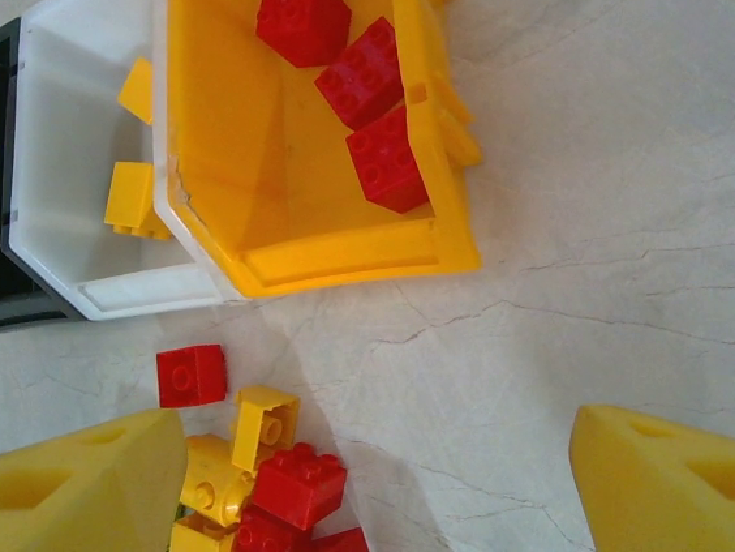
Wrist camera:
- I want to know the distance between the gripper fingertips and the white bin at (89, 71).
A) 94 mm B) 318 mm C) 51 mm D) 173 mm
- B)
- What advance is still needed to bring the fingertips level with the orange-yellow bin at (336, 259)?
A) 202 mm B) 85 mm C) 131 mm
- C)
- How far laterally do the gripper fingers have to travel to be aligned with the orange-yellow bin at (336, 259)?
- Left 16 mm.
